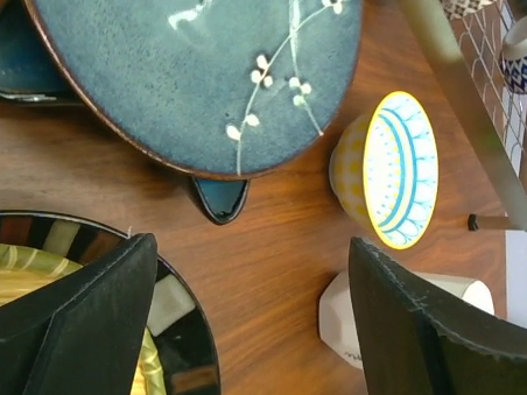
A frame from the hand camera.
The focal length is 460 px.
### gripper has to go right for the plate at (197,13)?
no

